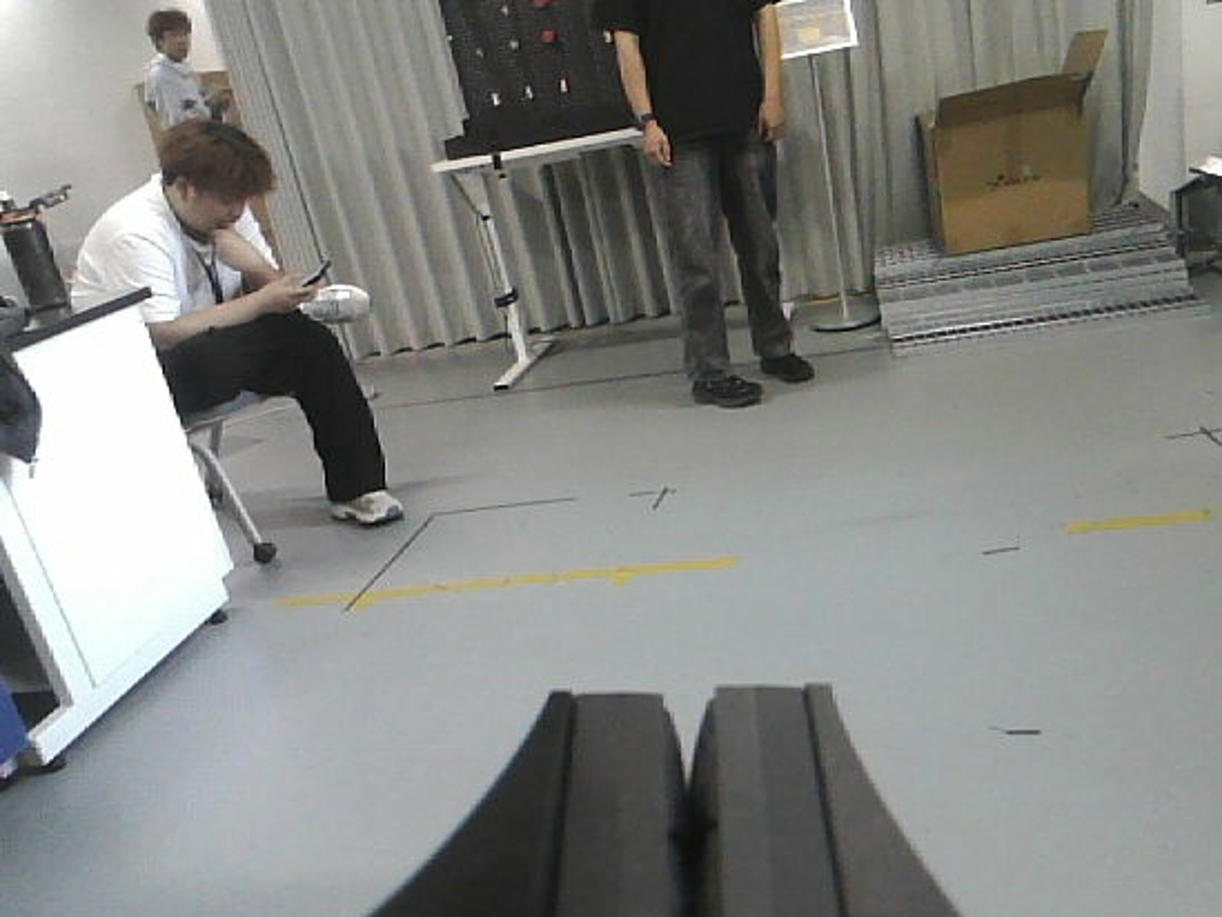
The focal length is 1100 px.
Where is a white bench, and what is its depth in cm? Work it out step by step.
Pixel: (90, 510)
Edge pixels: (67, 329), (140, 680)
Size in pixels = sqrt((140 - 67)^2 + (680 - 329)^2) = 359 px
Physical size ≈ 70.6 cm
Distance from the camera = focal length * physical size / size in pixels = 1100 * 70.6 / 359 = 216.3 cm
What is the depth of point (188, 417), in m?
2.609
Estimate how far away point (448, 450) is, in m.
3.447
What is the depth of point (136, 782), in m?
1.942
